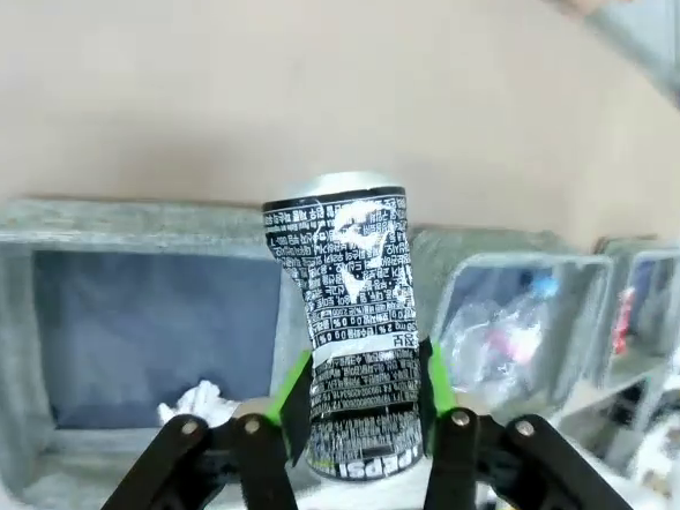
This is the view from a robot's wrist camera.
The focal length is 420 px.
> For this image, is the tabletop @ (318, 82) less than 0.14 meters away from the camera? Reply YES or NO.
NO
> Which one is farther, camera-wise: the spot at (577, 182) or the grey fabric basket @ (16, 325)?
The spot at (577, 182) is deeper.
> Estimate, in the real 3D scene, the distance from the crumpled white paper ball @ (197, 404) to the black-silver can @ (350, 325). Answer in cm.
Roughly 25.6 centimeters in a straight line.
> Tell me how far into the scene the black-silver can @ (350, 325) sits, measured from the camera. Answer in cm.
Roughly 12.9 centimeters.
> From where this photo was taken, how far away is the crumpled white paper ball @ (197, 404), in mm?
Looks like 327 millimeters.
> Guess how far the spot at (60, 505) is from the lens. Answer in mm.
Maybe 232 millimeters.
